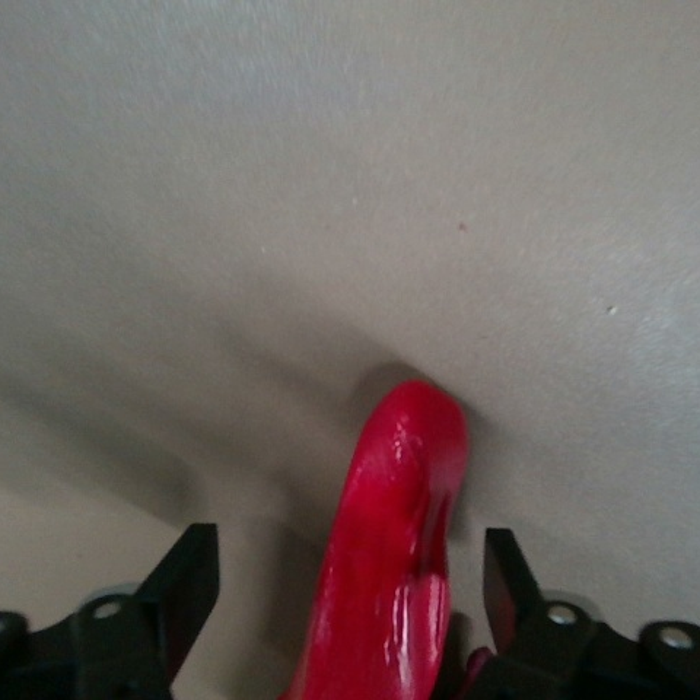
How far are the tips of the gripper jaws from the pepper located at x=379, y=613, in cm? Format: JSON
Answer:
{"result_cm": 3.4}
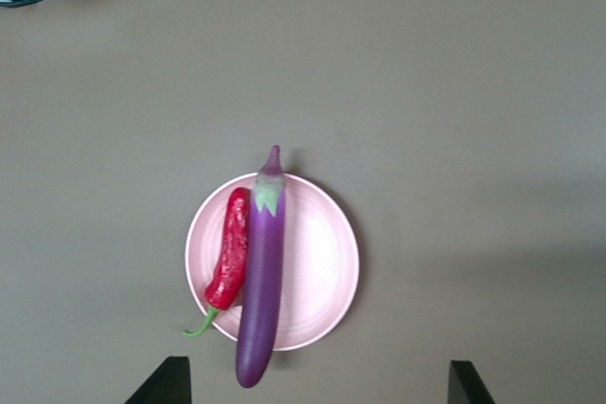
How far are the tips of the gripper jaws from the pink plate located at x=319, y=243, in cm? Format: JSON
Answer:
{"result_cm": 32.7}
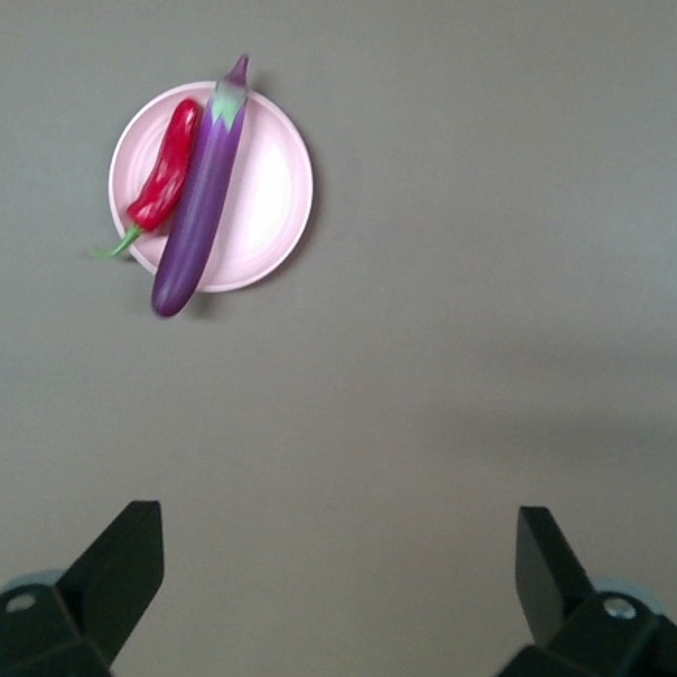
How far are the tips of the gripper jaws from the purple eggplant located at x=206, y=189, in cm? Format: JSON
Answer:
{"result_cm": 44.9}
